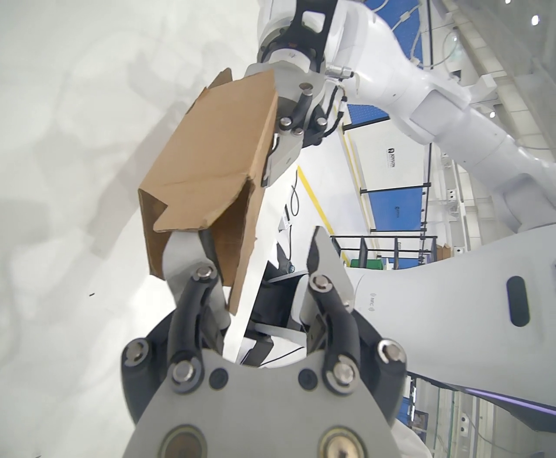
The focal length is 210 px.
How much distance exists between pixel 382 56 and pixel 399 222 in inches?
174.31

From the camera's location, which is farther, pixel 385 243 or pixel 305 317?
pixel 385 243

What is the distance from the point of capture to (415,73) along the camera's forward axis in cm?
27.4

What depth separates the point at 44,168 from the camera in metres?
0.164

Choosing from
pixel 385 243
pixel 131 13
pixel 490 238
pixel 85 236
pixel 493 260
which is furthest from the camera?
pixel 490 238

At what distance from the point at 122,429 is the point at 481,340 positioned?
47.0cm

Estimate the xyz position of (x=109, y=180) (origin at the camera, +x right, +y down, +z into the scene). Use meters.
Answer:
(-0.161, -0.054, 0.208)

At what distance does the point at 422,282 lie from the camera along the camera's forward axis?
38.7cm

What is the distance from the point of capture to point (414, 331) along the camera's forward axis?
14.15 inches

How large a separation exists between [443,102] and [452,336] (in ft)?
1.180

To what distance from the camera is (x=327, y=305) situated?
3.19 inches

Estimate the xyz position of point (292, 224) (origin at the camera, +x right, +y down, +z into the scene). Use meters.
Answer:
(0.232, -0.065, 1.823)

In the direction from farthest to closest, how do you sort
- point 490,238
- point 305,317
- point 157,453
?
point 490,238
point 305,317
point 157,453

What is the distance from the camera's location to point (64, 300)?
0.175 metres

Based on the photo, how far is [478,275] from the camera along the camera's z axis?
1.011ft

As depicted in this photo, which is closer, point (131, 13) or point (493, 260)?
point (131, 13)

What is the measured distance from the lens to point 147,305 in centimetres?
24.0

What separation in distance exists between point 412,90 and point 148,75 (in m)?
0.357

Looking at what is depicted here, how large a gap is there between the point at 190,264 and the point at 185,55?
33.4 centimetres

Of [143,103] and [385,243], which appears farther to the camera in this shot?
[385,243]

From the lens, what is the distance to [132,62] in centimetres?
22.1

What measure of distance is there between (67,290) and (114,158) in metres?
0.136

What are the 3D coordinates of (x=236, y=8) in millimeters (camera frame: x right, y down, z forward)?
(-56, -424, 363)
